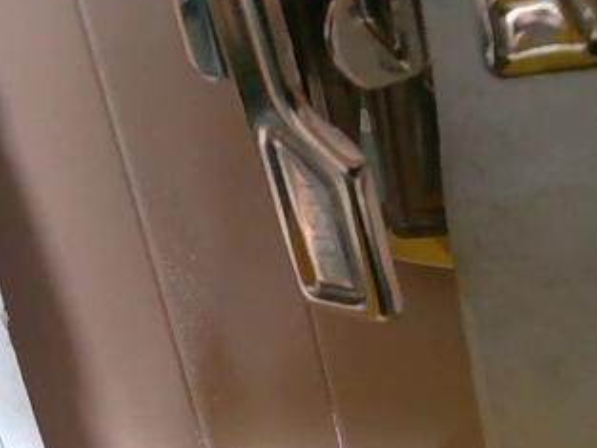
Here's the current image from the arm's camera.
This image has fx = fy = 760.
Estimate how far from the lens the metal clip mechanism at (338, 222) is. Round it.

It's 7 cm away.

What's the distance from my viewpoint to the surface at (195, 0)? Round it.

6 cm, roughly.

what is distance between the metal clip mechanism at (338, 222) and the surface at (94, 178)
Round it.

Approximately 4 cm.

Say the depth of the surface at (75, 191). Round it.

It's about 9 cm away.

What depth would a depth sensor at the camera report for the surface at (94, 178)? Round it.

It's 9 cm away.

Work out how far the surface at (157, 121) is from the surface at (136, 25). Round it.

1 cm or so.

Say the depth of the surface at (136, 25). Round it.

About 7 cm from the camera.

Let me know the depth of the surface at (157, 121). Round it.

The surface at (157, 121) sits about 8 cm away.

